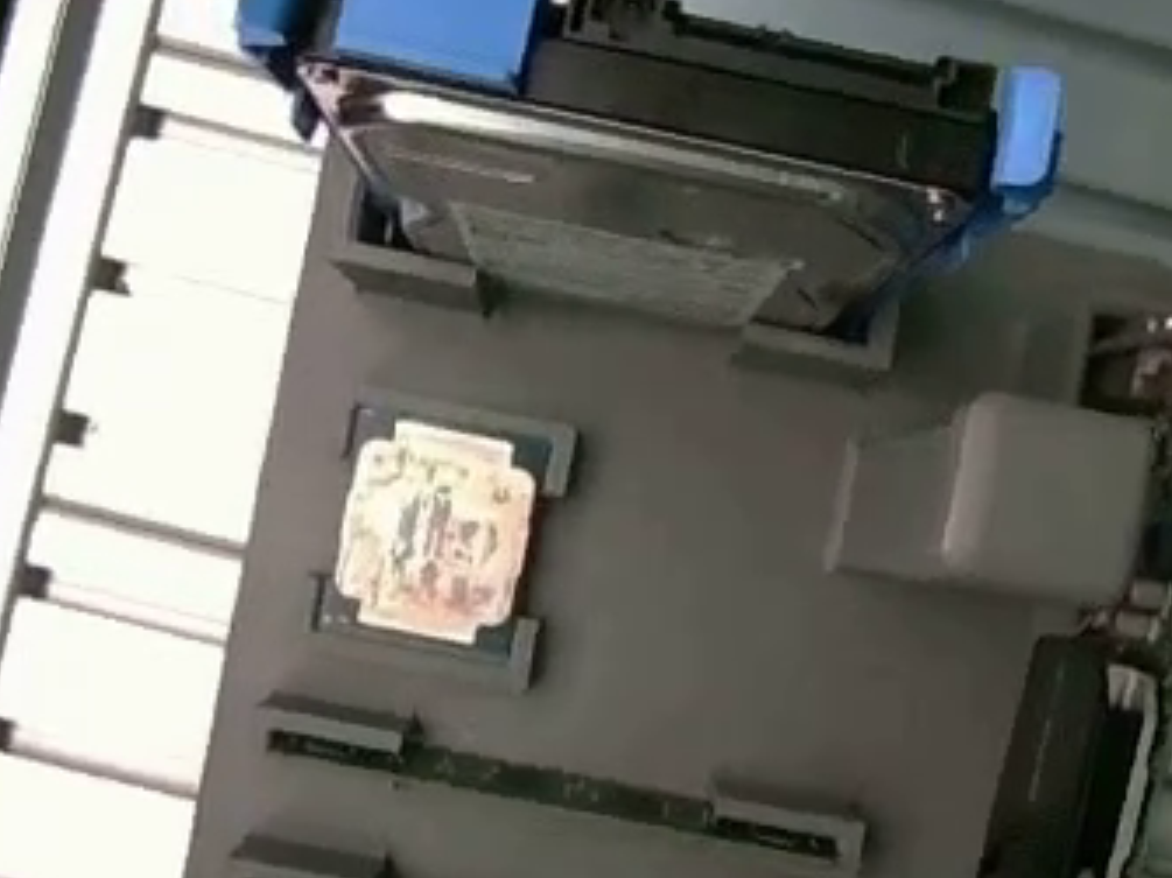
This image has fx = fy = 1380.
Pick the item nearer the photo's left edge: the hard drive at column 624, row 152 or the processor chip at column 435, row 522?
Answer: the processor chip
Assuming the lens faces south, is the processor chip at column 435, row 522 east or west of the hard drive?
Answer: east
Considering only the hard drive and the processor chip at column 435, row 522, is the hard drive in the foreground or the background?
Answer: the foreground
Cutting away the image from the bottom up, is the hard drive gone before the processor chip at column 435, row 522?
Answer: no
